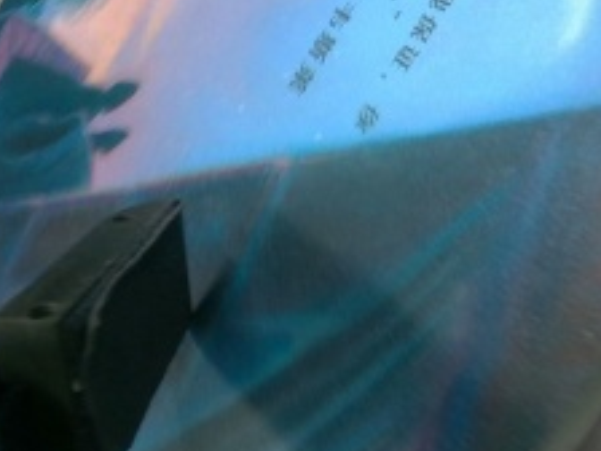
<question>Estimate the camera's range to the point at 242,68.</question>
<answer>Looks like 117 mm.</answer>
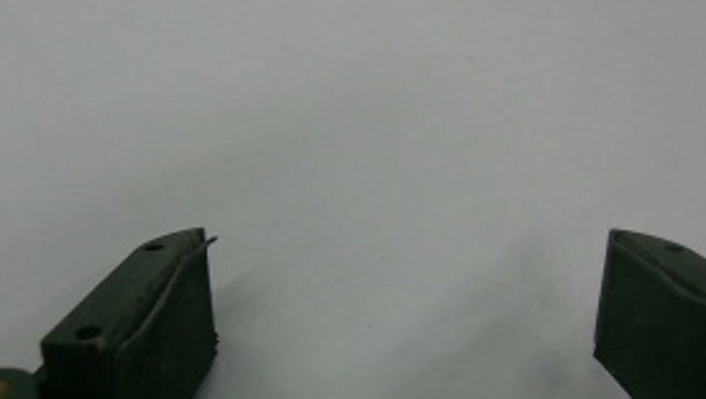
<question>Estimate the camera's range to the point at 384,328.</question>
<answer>Looks like 109 mm.</answer>
